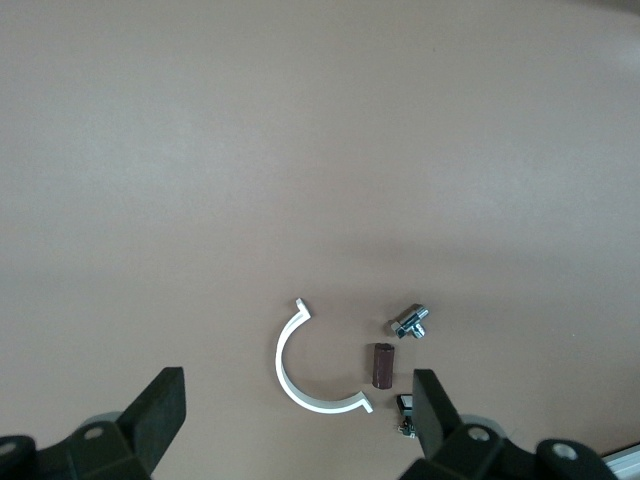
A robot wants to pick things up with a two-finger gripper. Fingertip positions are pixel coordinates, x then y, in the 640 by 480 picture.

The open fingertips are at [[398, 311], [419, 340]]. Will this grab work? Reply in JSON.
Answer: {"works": true}

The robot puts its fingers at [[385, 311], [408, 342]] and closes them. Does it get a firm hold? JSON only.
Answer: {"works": true}

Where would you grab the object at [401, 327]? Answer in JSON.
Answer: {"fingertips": [[401, 308], [422, 339]]}

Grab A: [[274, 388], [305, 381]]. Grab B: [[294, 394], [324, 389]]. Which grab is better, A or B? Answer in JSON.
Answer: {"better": "A", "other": "finger_hits_object"}

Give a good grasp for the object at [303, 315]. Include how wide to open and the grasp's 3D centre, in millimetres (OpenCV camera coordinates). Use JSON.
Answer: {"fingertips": [[279, 389], [297, 378]], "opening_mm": 31, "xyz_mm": [-52, 208, 578]}

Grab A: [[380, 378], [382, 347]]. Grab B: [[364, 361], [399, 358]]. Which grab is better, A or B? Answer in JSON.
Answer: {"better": "B", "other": "too_narrow"}

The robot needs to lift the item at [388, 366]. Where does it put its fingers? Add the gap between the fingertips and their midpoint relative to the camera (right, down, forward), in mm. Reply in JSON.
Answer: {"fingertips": [[366, 363], [397, 364]], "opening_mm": 47, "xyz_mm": [88, 181, 585]}

